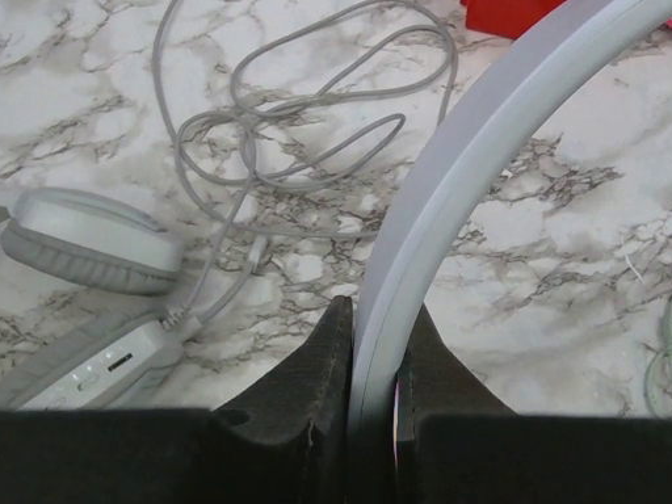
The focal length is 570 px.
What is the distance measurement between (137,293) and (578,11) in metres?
0.355

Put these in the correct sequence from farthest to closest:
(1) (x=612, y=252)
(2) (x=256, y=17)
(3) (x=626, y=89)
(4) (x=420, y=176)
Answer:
(2) (x=256, y=17)
(3) (x=626, y=89)
(1) (x=612, y=252)
(4) (x=420, y=176)

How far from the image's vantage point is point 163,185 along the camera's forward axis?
1.559 feet

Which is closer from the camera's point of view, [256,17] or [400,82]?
[400,82]

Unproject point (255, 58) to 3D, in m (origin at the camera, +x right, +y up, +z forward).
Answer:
(-0.068, 0.166, 0.495)

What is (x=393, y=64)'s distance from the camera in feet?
1.562

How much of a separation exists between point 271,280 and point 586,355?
0.241 meters

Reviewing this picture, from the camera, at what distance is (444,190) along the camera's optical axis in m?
0.085

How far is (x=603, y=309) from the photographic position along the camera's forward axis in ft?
1.319

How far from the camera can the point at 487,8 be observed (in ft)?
1.443

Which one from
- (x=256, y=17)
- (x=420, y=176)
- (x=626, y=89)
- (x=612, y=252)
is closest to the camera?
(x=420, y=176)

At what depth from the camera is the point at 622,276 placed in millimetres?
406

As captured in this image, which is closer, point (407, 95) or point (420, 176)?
point (420, 176)

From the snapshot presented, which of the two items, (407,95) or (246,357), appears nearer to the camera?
(246,357)

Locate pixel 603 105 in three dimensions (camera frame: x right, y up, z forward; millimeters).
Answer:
(220, 121, 442)

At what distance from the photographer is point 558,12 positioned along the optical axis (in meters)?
0.088

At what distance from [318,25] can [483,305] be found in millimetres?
278

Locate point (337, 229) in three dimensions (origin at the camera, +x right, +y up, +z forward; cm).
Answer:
(0.3, 1.8, 44.6)

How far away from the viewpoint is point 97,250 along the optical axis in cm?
37.7

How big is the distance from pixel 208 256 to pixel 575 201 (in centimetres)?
28.9

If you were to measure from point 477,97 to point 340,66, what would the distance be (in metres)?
0.414

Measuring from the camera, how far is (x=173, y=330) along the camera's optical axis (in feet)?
1.255

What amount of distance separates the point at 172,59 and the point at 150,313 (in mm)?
247
